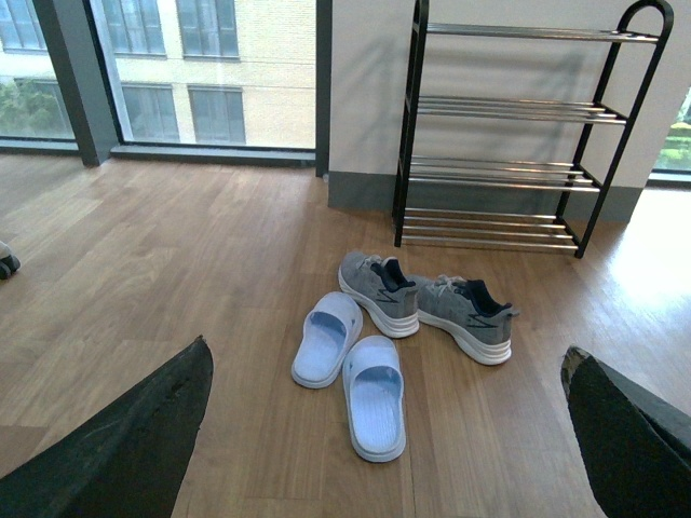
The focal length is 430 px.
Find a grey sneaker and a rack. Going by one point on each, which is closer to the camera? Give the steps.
Grey sneaker: pixel (373, 280), depth ≈ 89.5 cm
Rack: pixel (416, 223), depth ≈ 129.7 cm
Compare the depths: 89.5 < 129.7
Answer: grey sneaker
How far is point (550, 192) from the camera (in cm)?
132.9
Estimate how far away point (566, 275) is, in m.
1.043
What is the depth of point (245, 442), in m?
0.654
